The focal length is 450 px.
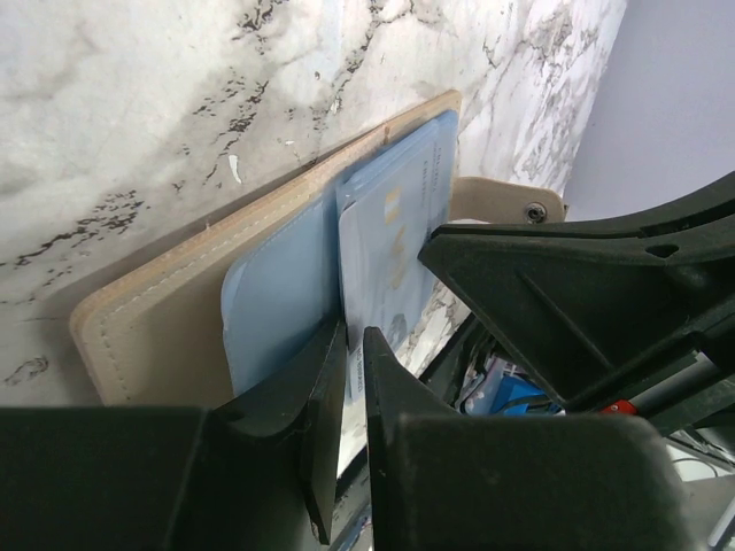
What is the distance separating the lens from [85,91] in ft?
0.209

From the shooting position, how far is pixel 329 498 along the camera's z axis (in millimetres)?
104

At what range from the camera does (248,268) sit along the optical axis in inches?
3.70

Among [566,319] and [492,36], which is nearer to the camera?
[566,319]

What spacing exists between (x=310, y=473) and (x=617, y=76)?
0.675m

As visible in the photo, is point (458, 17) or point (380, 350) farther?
point (458, 17)

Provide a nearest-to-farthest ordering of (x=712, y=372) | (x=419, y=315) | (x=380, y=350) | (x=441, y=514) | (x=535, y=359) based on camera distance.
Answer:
(x=441, y=514), (x=380, y=350), (x=712, y=372), (x=535, y=359), (x=419, y=315)

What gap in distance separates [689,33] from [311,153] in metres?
0.629

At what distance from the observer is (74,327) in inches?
2.86

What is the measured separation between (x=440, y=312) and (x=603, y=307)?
5.27 inches

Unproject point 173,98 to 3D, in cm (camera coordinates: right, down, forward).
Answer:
(-3.3, -3.1, 7.6)

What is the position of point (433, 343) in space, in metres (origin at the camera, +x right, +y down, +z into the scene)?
(0.042, 0.042, 0.299)

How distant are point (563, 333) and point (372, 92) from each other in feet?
0.363

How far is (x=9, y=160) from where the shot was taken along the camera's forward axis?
5.9 centimetres

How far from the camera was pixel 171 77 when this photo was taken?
0.074m

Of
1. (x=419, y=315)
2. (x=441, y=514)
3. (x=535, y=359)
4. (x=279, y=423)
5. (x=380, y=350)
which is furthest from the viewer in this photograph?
(x=419, y=315)

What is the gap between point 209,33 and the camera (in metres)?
0.077

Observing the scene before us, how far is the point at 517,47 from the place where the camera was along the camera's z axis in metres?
0.227

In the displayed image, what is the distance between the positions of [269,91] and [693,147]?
667 millimetres

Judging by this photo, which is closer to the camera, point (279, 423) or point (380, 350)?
point (279, 423)

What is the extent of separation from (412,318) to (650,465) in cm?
16.6

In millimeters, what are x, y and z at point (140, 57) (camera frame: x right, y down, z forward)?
(-36, -34, 69)

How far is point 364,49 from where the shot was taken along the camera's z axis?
0.117 metres
